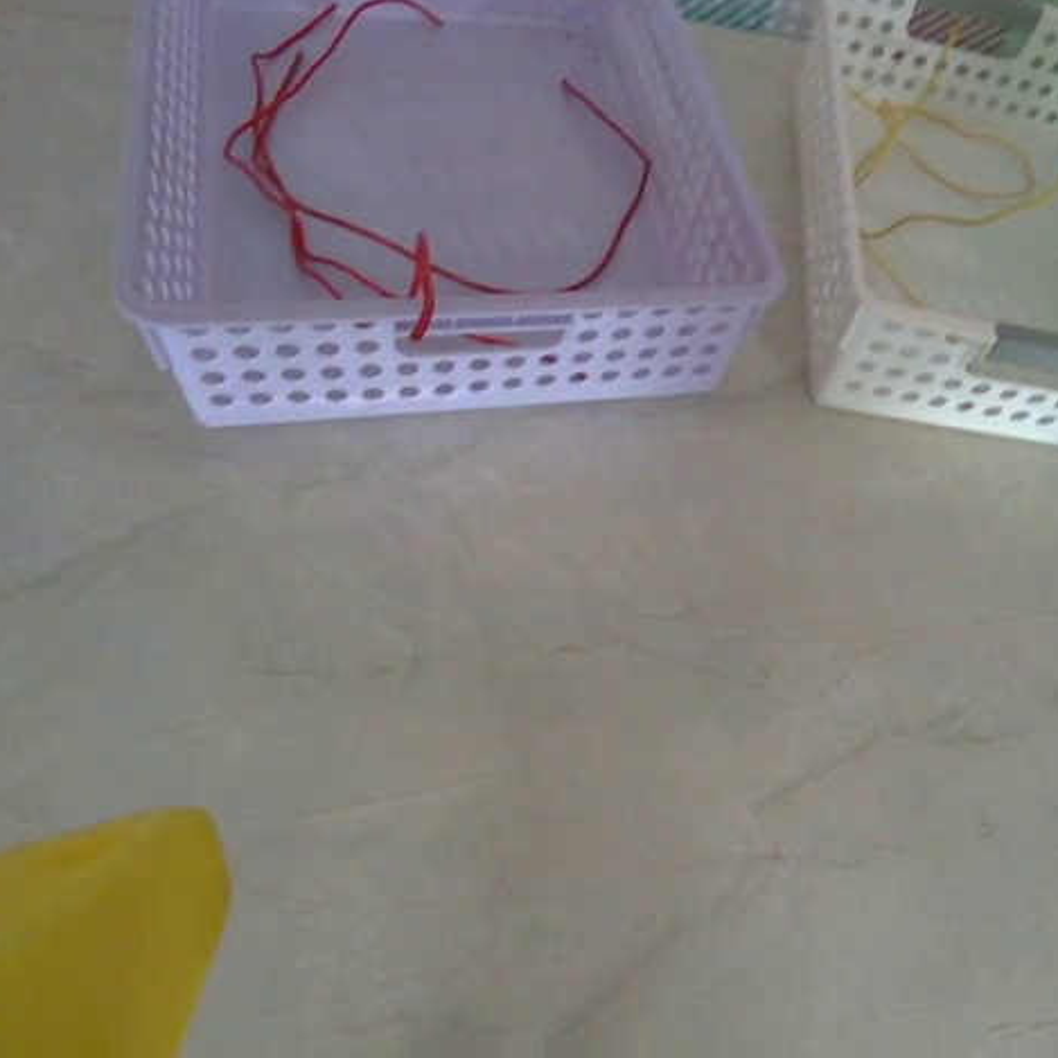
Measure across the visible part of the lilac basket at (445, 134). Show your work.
True size: about 25.2 cm
Opposite edges: (125, 200), (754, 200)
Size in pixels = 754 - 125 = 629 px
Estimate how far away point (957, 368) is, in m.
0.411
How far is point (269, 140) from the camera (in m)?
0.466
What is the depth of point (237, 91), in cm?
47.8
